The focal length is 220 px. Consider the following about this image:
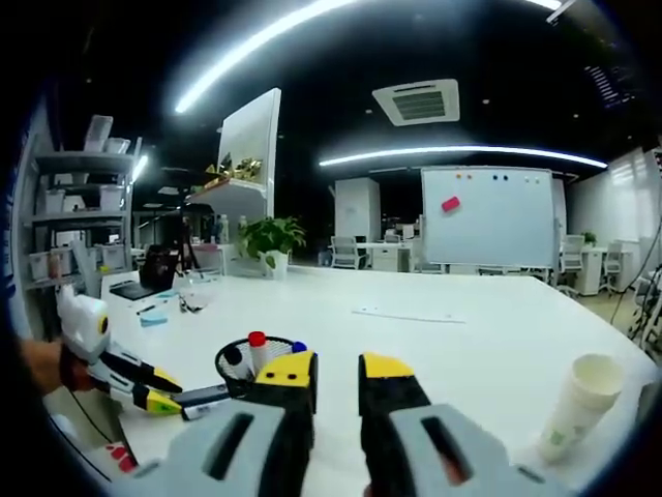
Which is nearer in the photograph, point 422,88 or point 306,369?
point 306,369

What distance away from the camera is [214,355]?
0.31 metres

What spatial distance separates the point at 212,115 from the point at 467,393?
11.881 ft

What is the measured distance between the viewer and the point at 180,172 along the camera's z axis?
0.87 m

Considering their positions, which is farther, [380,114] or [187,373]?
[380,114]

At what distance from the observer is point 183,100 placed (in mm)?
1575

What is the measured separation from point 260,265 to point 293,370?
109.4 cm

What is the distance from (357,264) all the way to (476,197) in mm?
2542

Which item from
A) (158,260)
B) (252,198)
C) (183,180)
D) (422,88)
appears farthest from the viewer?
(422,88)

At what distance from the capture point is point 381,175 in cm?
566.9

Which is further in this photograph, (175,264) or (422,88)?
(422,88)

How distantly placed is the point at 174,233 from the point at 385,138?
6377mm

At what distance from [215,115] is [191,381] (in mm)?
3404

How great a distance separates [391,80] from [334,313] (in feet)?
7.82

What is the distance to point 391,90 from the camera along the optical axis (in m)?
1.82

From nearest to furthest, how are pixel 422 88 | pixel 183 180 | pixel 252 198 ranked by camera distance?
1. pixel 183 180
2. pixel 252 198
3. pixel 422 88

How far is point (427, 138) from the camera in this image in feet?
10.72

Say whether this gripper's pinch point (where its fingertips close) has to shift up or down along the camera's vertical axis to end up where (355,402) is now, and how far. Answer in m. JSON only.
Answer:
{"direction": "down", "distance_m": 0.138}

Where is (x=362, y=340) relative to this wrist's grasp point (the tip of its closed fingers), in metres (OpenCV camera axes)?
(0.032, 0.125, 0.281)

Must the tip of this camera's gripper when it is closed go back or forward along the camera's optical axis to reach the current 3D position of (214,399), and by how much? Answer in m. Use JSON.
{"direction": "forward", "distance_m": 0.063}

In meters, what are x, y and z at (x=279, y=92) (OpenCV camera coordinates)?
(-0.474, -1.222, 1.319)

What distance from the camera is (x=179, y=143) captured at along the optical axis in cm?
277.1

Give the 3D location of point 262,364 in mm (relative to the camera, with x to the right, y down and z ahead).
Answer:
(-61, 89, 144)

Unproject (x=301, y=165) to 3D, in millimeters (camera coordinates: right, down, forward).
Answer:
(-903, -1949, 4687)

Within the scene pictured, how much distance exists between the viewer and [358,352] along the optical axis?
0.36 m

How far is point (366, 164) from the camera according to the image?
5.16 meters

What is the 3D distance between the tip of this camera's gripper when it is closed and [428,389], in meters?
0.20
